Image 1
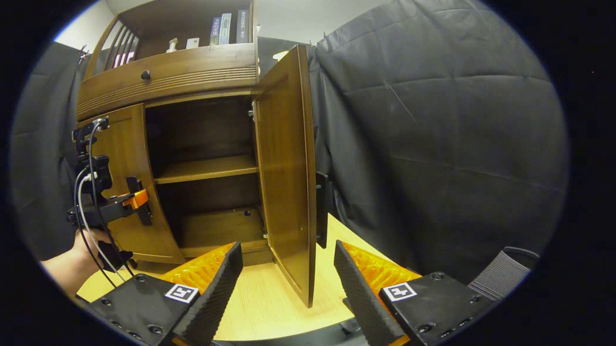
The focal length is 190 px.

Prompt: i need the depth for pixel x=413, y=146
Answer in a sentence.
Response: Seen from the camera, pixel x=413, y=146 lies at a depth of 77.0cm.

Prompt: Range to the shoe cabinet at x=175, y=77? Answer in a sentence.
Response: The depth at the shoe cabinet at x=175, y=77 is 31.2cm.

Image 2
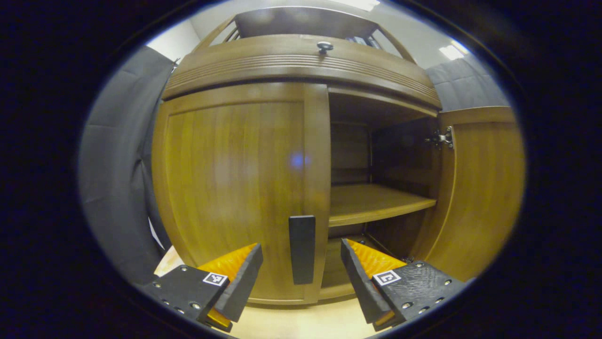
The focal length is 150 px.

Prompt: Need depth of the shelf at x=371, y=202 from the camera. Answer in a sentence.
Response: Measured from the camera, the shelf at x=371, y=202 is 30.7cm away.

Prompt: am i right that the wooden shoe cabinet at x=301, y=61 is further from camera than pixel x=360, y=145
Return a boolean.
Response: False

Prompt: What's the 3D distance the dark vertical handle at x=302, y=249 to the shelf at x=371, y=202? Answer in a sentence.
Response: The actual distance between the dark vertical handle at x=302, y=249 and the shelf at x=371, y=202 is close to 21.3cm.

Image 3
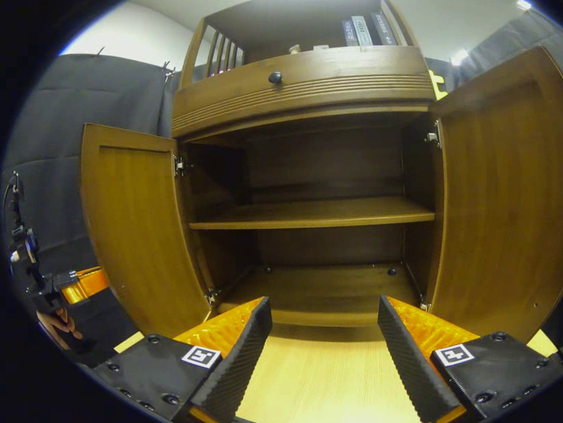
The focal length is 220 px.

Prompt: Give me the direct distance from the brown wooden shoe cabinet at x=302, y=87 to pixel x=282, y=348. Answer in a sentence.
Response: Going straight from the brown wooden shoe cabinet at x=302, y=87 to pixel x=282, y=348 covers 68.7cm.

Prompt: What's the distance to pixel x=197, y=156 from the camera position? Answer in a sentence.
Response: Looking through the camera, pixel x=197, y=156 is about 55.3cm away.

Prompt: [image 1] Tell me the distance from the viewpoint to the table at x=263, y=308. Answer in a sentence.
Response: The distance between the lens and the table at x=263, y=308 is 38.3cm.

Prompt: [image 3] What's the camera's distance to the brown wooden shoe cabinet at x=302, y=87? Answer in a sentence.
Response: From where the picture was taken, the brown wooden shoe cabinet at x=302, y=87 is about 33.6cm away.

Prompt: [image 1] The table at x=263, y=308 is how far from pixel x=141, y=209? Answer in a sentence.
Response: The actual distance between pixel x=141, y=209 and the table at x=263, y=308 is close to 44.1cm.

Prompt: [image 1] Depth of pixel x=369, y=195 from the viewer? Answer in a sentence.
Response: Along the camera's viewing axis, pixel x=369, y=195 is 107.3cm out.

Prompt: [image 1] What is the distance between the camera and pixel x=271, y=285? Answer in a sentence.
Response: As far as I can tell, pixel x=271, y=285 is 48.4cm from the camera.

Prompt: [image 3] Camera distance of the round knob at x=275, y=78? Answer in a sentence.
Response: The round knob at x=275, y=78 sits 33.2cm from the camera.

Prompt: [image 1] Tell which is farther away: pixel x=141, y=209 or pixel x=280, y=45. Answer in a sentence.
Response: Of pixel x=141, y=209 and pixel x=280, y=45, the one with the larger depth is pixel x=280, y=45.

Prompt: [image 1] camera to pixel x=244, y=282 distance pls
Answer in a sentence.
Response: In camera coordinates, pixel x=244, y=282 has a depth of 49.0cm.

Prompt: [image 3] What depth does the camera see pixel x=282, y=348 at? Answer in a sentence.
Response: Measured from the camera, pixel x=282, y=348 is 49.0cm away.

